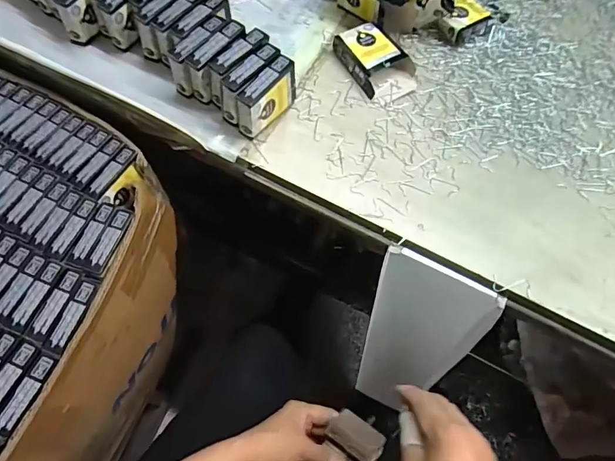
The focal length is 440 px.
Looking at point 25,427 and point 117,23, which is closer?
point 25,427

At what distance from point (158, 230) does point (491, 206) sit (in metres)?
0.370

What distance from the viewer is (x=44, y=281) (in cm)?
41.3

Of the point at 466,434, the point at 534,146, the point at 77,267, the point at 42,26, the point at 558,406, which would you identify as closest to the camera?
the point at 466,434

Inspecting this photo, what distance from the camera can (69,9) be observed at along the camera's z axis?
1.536 feet

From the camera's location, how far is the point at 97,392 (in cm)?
49.8

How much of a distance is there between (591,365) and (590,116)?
53.2cm

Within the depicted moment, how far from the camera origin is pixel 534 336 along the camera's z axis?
2.811 feet

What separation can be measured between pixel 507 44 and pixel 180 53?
1.252 ft

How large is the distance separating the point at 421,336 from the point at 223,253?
758mm

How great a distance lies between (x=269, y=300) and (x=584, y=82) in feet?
2.795

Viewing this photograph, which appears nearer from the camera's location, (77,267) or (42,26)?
(77,267)

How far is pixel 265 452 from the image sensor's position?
0.435 m

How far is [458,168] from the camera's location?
1.492ft

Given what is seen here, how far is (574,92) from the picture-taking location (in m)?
0.507

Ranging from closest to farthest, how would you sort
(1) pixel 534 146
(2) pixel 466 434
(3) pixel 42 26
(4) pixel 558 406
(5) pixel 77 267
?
(2) pixel 466 434 → (5) pixel 77 267 → (1) pixel 534 146 → (3) pixel 42 26 → (4) pixel 558 406

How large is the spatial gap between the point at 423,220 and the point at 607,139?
0.783 ft

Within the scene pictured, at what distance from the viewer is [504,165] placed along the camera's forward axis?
0.459 meters

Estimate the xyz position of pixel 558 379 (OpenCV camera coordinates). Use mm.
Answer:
(480, 285, 837)

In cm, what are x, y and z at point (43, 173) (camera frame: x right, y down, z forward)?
(-28.0, -6.1, 46.4)

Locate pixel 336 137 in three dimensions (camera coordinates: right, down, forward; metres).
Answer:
(0.031, -0.099, 0.467)

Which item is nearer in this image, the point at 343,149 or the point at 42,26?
the point at 343,149

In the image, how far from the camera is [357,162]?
1.495ft
